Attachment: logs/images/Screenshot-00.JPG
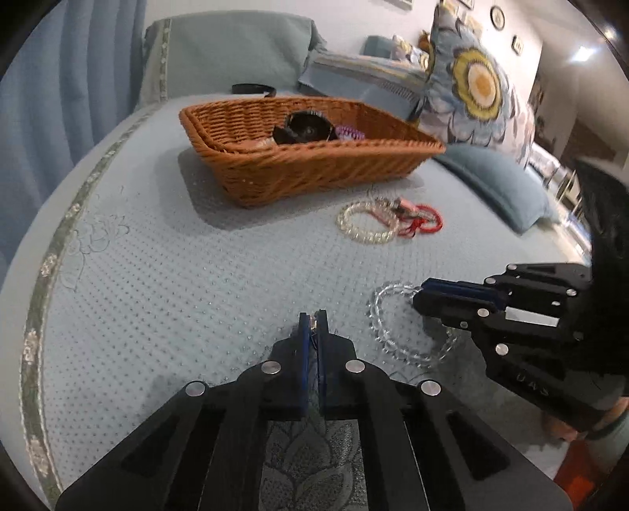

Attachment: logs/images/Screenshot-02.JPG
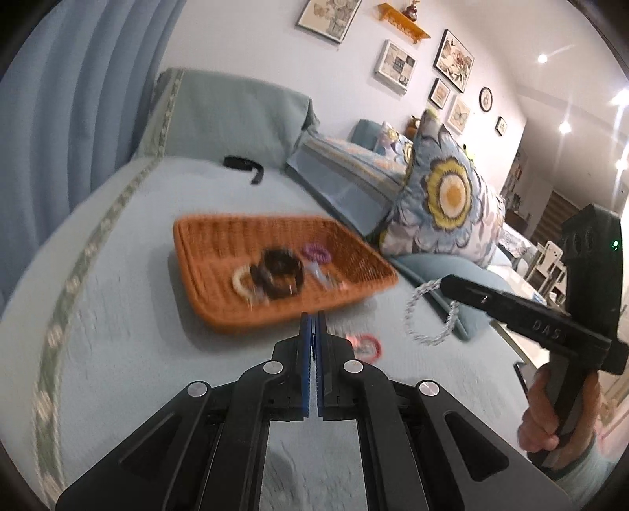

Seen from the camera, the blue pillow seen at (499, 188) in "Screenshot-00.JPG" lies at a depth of 33.8 centimeters.
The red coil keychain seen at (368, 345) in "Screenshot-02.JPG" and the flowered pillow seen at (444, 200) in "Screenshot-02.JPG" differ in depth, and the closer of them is the red coil keychain.
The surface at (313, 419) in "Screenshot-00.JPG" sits 9.7 centimeters from the camera.
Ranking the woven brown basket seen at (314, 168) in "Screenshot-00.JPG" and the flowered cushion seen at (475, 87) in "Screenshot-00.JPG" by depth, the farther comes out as the flowered cushion.
